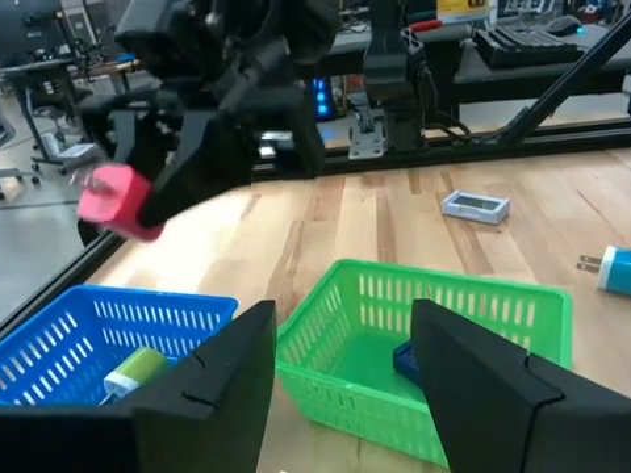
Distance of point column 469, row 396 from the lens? 3.0 inches
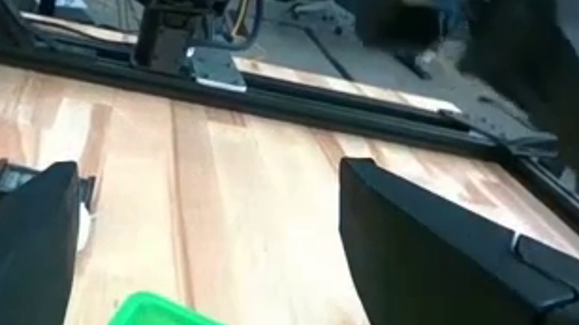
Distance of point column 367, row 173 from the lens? 4.0 inches
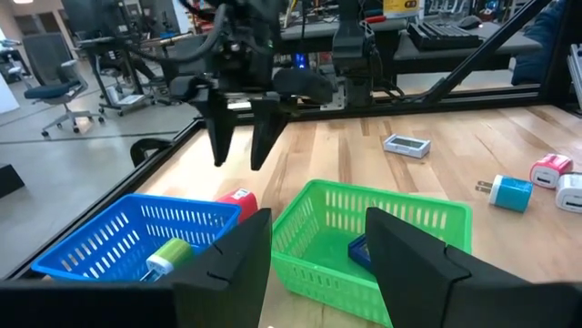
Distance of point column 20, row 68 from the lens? 181.4 inches
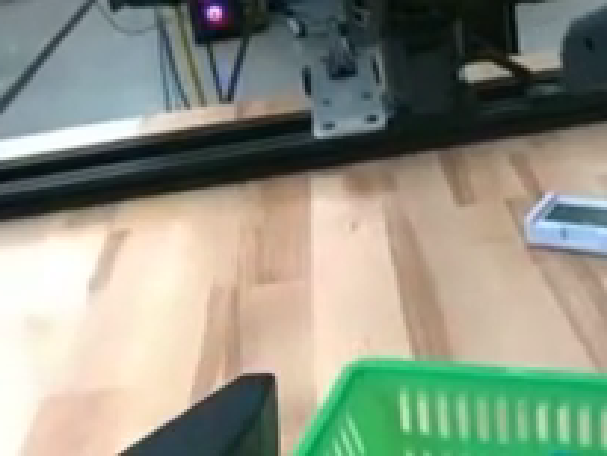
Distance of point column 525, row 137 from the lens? 25.0 inches
